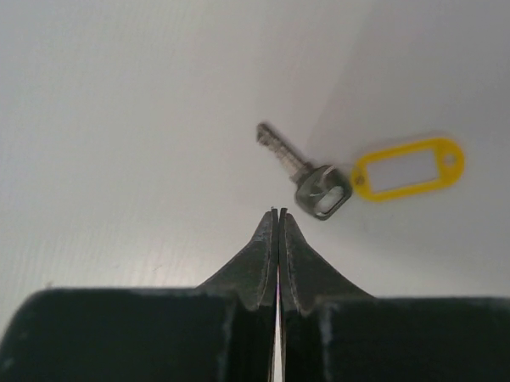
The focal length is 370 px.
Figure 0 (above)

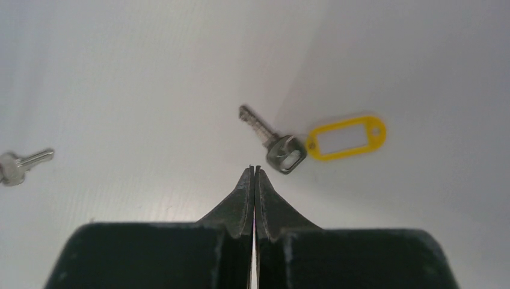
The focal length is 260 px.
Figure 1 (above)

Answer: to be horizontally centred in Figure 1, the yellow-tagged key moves left.
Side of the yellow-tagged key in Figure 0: right.
